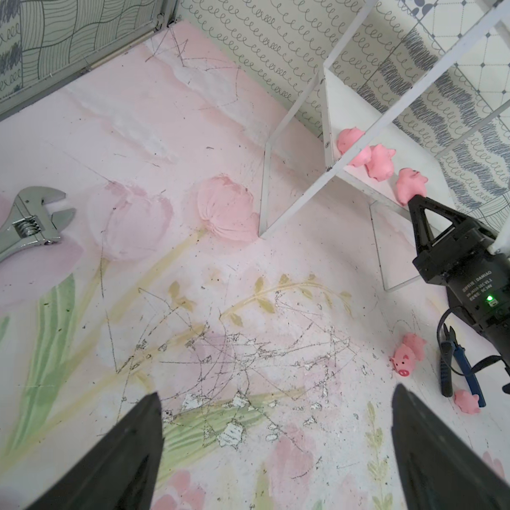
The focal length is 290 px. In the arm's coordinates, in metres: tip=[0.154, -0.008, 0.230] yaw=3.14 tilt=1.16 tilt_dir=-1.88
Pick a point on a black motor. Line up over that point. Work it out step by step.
Black motor: at (483, 287)
Going straight down, the gripper lands at: (133, 438)
Offset right in the image ≈ 0.231 m
Offset up in the image ≈ 0.106 m
Image right, in the arm's axes = (cos(yaw), sin(yaw)) = (cos(3.14), sin(3.14)) = (-1.000, 0.002)
Image up, in the arm's axes = (-sin(yaw), cos(yaw)) = (-0.002, -1.000)
Move = offset right * image right + offset up * image up = 0.231 * (-1.000, 0.002) + 0.106 * (-0.002, -1.000) = (-0.231, -0.106) m
Goal = tip + move = (0.154, -0.008) + (-0.231, -0.106) = (-0.077, -0.114) m
Length of the move = sqrt((-0.231)^2 + (-0.106)^2) = 0.254 m
Lined up to begin with (within 0.02 m)? 0.254 >= 0.02, so no
